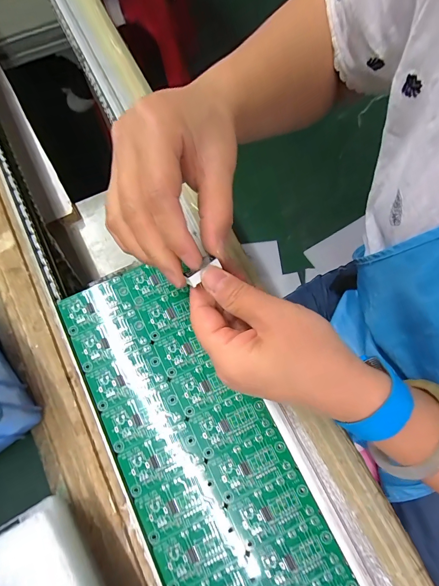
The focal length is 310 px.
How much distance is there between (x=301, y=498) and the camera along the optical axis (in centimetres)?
20.3

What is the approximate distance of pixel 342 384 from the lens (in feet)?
0.526

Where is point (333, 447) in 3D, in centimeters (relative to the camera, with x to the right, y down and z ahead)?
(8.8, 12.2, 20.9)

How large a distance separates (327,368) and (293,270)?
3.297 feet

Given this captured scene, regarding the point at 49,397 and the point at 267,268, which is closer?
the point at 49,397

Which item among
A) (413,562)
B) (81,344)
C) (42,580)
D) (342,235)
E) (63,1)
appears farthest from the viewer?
(342,235)

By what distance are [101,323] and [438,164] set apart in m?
0.278

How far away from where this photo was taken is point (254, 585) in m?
0.178

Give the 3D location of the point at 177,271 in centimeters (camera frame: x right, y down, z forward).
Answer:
(-2.5, -0.8, 19.9)

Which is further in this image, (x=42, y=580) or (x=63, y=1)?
(x=63, y=1)

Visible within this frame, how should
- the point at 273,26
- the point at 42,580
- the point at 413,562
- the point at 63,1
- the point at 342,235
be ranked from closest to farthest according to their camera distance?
1. the point at 42,580
2. the point at 413,562
3. the point at 273,26
4. the point at 63,1
5. the point at 342,235

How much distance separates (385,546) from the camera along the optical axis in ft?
0.577

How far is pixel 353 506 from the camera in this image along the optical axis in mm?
189

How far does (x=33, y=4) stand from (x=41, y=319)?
702 millimetres

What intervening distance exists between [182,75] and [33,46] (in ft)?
2.532

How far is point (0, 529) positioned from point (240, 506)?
0.525 feet

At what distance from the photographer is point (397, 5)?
0.237 metres

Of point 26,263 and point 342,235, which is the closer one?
point 26,263

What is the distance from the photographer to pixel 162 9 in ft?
3.831

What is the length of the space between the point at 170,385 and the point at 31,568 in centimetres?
14.1

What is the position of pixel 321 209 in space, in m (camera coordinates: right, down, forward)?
(0.390, -0.277, 1.223)

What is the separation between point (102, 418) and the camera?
24.0cm

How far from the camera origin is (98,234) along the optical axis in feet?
1.493
